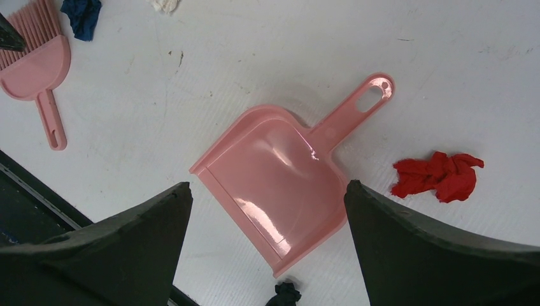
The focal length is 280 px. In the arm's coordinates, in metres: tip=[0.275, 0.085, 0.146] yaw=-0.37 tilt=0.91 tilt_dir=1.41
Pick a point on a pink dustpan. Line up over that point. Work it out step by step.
Pink dustpan: at (267, 170)
Going straight down, the gripper lands at: (301, 170)
Offset right in the picture ~ -0.035 m
Offset up in the picture ~ 0.000 m
Picture right, in the arm's axes = (cos(yaw), sin(yaw)) = (cos(-0.37), sin(-0.37)) = (0.932, -0.362)
Picture up, in the arm's axes = (-sin(yaw), cos(yaw)) = (0.362, 0.932)
Move = offset right * picture right + offset up * picture up = -0.035 * (0.932, -0.362) + 0.000 * (0.362, 0.932) = (-0.033, 0.013) m
Goal = tip + move = (0.275, 0.085) + (-0.033, 0.013) = (0.242, 0.098) m
Length of the move = sqrt((-0.033)**2 + 0.013**2) = 0.035 m
Lined up already (within 0.02 m)? 0.035 >= 0.02, so no
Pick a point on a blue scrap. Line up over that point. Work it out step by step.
Blue scrap: at (83, 18)
Going straight down, the gripper lands at: (301, 170)
Offset right in the picture ~ -0.266 m
Offset up in the picture ~ 0.182 m
Picture right, in the arm's axes = (cos(yaw), sin(yaw)) = (cos(-0.37), sin(-0.37)) = (0.932, -0.362)
Picture up, in the arm's axes = (-sin(yaw), cos(yaw)) = (0.362, 0.932)
Move = offset right * picture right + offset up * picture up = -0.266 * (0.932, -0.362) + 0.182 * (0.362, 0.932) = (-0.182, 0.266) m
Goal = tip + move = (0.275, 0.085) + (-0.182, 0.266) = (0.093, 0.351) m
Length of the move = sqrt((-0.182)**2 + 0.266**2) = 0.322 m
Lined up already (within 0.02 m)? 0.322 >= 0.02, so no
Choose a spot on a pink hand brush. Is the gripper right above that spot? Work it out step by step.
Pink hand brush: at (34, 68)
Going straight down, the gripper lands at: (301, 170)
Offset right in the picture ~ -0.348 m
Offset up in the picture ~ 0.128 m
Picture right, in the arm's axes = (cos(yaw), sin(yaw)) = (cos(-0.37), sin(-0.37)) = (0.932, -0.362)
Picture up, in the arm's axes = (-sin(yaw), cos(yaw)) = (0.362, 0.932)
Move = offset right * picture right + offset up * picture up = -0.348 * (0.932, -0.362) + 0.128 * (0.362, 0.932) = (-0.278, 0.245) m
Goal = tip + move = (0.275, 0.085) + (-0.278, 0.245) = (-0.003, 0.330) m
Length of the move = sqrt((-0.278)**2 + 0.245**2) = 0.371 m
Lined up (within 0.02 m)? 0.371 >= 0.02, so no
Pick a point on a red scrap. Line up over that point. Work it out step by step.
Red scrap: at (445, 173)
Going straight down, the gripper lands at: (301, 170)
Offset right in the picture ~ 0.123 m
Offset up in the picture ~ 0.001 m
Picture right, in the arm's axes = (cos(yaw), sin(yaw)) = (cos(-0.37), sin(-0.37)) = (0.932, -0.362)
Picture up, in the arm's axes = (-sin(yaw), cos(yaw)) = (0.362, 0.932)
Move = offset right * picture right + offset up * picture up = 0.123 * (0.932, -0.362) + 0.001 * (0.362, 0.932) = (0.115, -0.044) m
Goal = tip + move = (0.275, 0.085) + (0.115, -0.044) = (0.390, 0.041) m
Length of the move = sqrt(0.115**2 + (-0.044)**2) = 0.123 m
Lined up already (within 0.02 m)? 0.123 >= 0.02, so no
